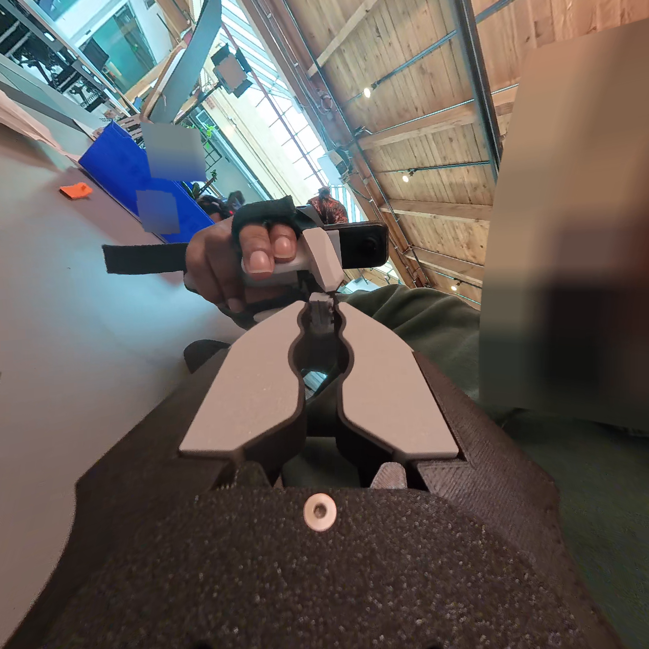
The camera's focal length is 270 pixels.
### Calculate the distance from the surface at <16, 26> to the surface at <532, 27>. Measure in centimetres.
roughly 427.7 cm

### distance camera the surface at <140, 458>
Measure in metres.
roughly 0.060 m

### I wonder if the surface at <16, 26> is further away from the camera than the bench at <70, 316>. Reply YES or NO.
YES

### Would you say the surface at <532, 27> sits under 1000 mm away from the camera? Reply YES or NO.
NO

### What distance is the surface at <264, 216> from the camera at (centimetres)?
roughly 17.3 cm

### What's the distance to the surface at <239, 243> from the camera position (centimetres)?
roughly 18.0 cm

